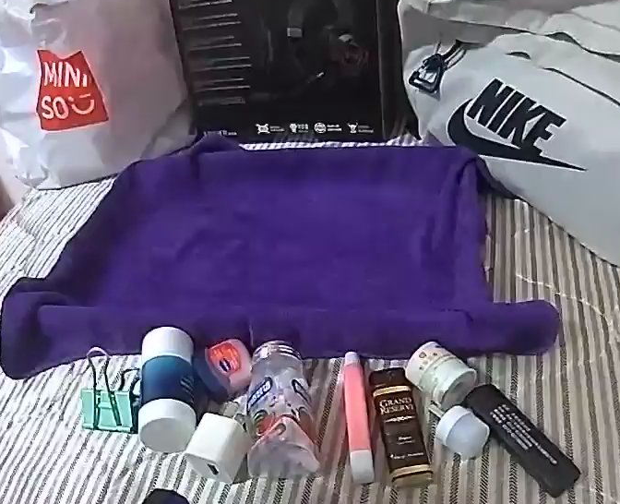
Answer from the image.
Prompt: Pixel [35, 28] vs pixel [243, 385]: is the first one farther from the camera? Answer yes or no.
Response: Yes

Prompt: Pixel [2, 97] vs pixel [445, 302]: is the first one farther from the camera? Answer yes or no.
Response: Yes

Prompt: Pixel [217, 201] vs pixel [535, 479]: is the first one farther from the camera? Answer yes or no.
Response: Yes

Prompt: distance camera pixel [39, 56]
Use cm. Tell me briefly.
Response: 52.6 cm from the camera.

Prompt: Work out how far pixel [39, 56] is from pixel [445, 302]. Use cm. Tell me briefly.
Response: Roughly 47.8 cm in a straight line.

